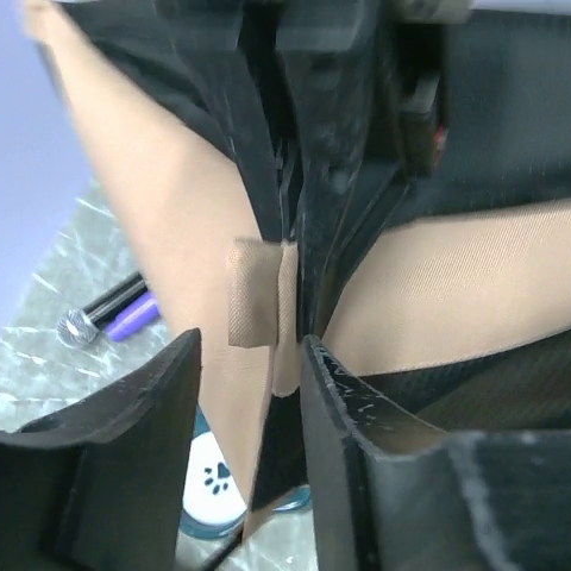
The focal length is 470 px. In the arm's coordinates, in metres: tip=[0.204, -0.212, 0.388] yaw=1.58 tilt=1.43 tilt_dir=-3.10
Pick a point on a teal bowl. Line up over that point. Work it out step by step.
Teal bowl: pixel (209, 476)
Spot straight below the gripper: (251, 344)
Offset right in the image ≈ -0.163 m
Offset up in the image ≈ 0.021 m (as if seen from straight overhead; perspective puts the point's pixel below the landing spot)
Image right, in the arm's axes = (cos(yaw), sin(yaw)) = (cos(1.58), sin(1.58)) = (-0.009, 1.000)
Image up, in the arm's axes = (-sin(yaw), cos(yaw)) = (-1.000, -0.009)
Move = offset right × image right + offset up × image up = -0.163 × (-0.009, 1.000) + 0.021 × (-1.000, -0.009) = (-0.020, -0.163) m
Goal = tip + move = (0.204, -0.212) + (-0.020, -0.163) = (0.184, -0.375) m
Distance to move = √((-0.020)² + (-0.163)²) = 0.164 m
Lined up already (within 0.02 m)? 0.164 ≥ 0.02, so no
